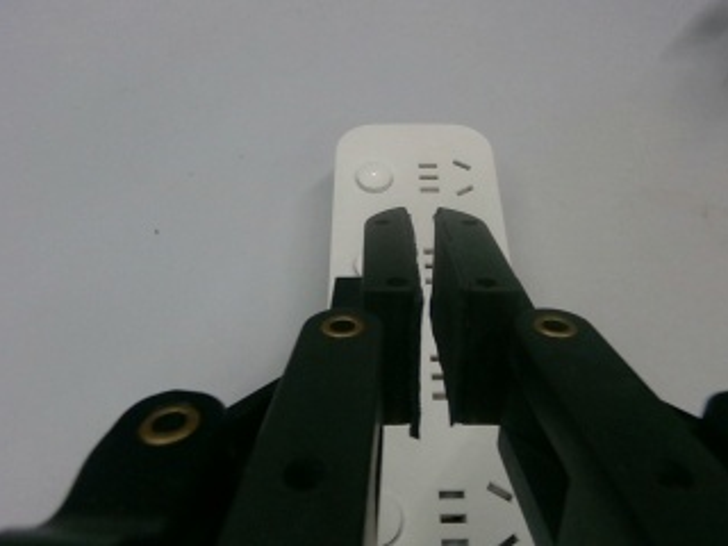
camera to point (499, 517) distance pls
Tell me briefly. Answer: About 5.5 inches.
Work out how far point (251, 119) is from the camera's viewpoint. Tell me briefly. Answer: Estimated at 10.7 inches.
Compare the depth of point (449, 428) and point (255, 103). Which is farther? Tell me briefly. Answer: That would be point (255, 103).
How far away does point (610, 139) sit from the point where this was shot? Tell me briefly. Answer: It's 10.1 inches away.
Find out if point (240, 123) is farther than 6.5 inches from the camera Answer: Yes.
